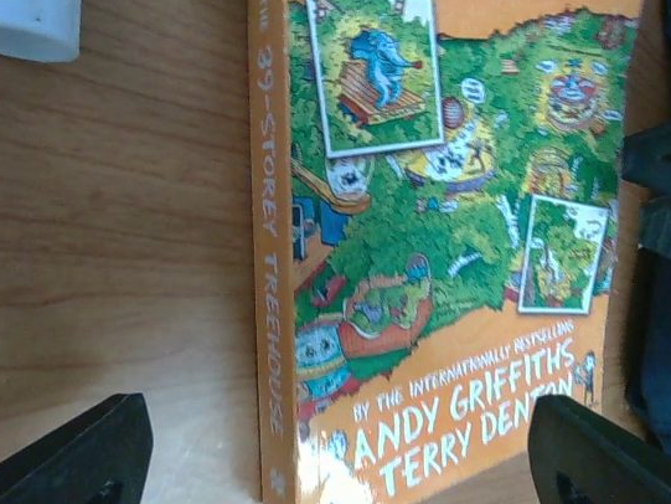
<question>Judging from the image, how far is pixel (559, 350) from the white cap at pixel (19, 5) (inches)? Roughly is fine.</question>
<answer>7 in or so.</answer>
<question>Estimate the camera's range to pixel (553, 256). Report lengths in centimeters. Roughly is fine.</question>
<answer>Close to 16 cm.</answer>
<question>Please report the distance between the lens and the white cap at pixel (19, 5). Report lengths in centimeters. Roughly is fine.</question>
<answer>Depth: 8 cm.</answer>
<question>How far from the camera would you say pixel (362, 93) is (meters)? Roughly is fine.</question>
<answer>Depth: 0.11 m.</answer>
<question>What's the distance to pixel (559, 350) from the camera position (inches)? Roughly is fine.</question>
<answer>The camera is 7 in from pixel (559, 350).</answer>
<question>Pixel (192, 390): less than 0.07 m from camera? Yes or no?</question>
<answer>no</answer>
